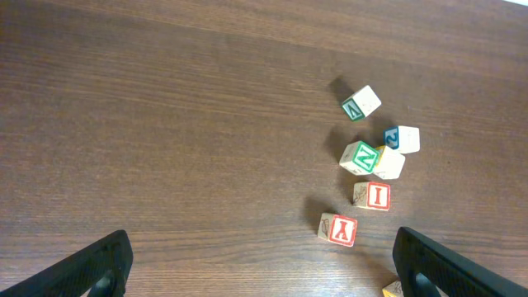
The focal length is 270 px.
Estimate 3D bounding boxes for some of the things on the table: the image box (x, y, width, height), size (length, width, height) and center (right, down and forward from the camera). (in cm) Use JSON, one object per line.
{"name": "wooden letter block", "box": [318, 213, 39, 34], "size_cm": [3.4, 3.1, 3.1], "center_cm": [8.4, 9.4, 31.3]}
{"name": "wooden letter block", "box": [353, 182, 37, 29], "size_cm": [3.2, 3.2, 3.1], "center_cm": [13.0, 5.9, 33.0]}
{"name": "wooden letter block", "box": [339, 141, 41, 35], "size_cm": [3.4, 3.2, 3.2], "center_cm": [11.6, 1.4, 33.4]}
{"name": "wooden letter block", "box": [374, 145, 31, 35], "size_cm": [3.5, 3.4, 3.2], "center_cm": [15.1, 2.0, 34.1]}
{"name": "wooden letter block", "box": [342, 85, 39, 36], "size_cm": [3.3, 3.2, 3.2], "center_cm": [12.4, -5.7, 34.9]}
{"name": "wooden letter block", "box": [384, 126, 36, 27], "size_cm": [3.6, 3.2, 3.2], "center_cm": [17.9, -0.9, 35.3]}

